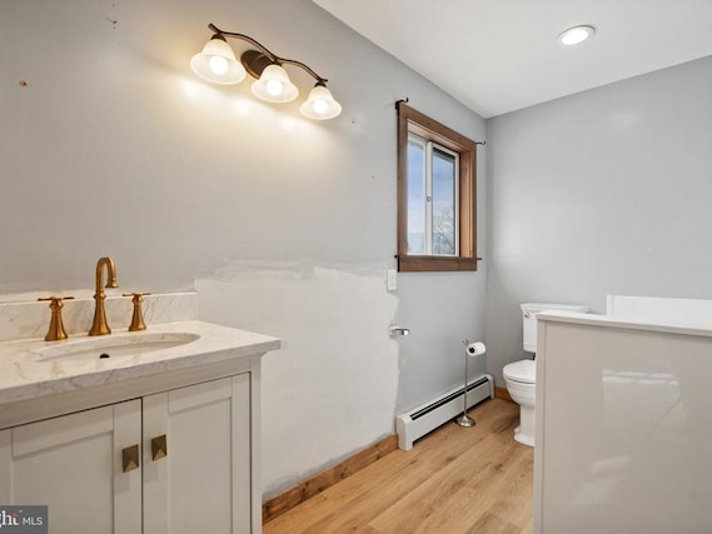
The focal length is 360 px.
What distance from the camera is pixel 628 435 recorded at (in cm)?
113

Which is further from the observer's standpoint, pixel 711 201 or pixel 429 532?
pixel 711 201

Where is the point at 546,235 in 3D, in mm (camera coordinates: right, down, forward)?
(1507, -248, 2834)

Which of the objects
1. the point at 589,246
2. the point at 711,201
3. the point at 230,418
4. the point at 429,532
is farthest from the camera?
the point at 589,246

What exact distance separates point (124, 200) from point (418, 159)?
1.97 m

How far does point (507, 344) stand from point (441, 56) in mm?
2223

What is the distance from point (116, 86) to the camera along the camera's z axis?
1.20 metres

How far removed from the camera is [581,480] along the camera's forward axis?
4.01 ft

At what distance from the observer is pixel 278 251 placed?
162 cm

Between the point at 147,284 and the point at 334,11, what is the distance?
158 centimetres

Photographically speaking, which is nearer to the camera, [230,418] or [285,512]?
[230,418]

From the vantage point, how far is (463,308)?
285cm

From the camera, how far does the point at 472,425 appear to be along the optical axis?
2.51 metres

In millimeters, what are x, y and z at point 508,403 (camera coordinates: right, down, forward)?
(1237, 1104, 2903)

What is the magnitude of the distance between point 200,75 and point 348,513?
6.26ft

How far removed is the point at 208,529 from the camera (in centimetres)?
94

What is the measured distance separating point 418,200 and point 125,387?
2.19 meters

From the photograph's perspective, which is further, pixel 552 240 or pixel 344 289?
pixel 552 240

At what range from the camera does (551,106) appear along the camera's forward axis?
9.22 ft

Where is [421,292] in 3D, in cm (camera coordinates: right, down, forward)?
(44, 17, 243)

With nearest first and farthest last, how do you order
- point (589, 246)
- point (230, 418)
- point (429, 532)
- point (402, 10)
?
point (230, 418)
point (429, 532)
point (402, 10)
point (589, 246)

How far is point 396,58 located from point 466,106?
93 centimetres

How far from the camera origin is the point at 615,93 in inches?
99.2
